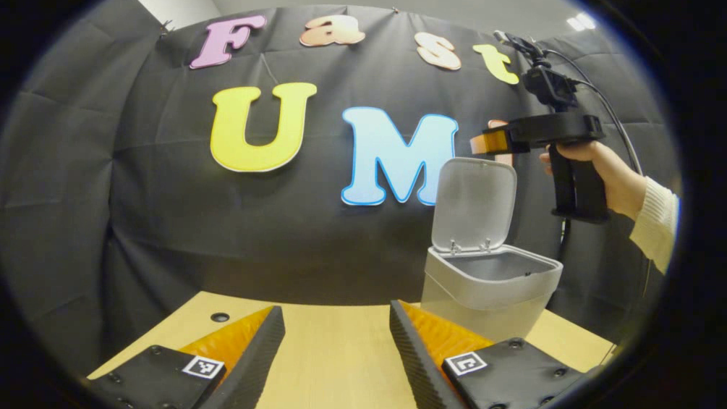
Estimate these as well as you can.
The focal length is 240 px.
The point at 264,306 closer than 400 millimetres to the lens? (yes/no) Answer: No.
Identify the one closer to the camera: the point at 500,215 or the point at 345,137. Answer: The point at 500,215.
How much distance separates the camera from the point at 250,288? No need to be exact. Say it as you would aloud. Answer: Six hundred sixty-four millimetres.
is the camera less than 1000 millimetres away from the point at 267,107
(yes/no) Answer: Yes.
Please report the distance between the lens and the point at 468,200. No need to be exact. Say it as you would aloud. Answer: Four hundred sixty-seven millimetres.
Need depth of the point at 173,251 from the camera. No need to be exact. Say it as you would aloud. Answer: Six hundred six millimetres.
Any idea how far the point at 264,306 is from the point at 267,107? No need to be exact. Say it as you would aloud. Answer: Seven hundred forty-three millimetres.
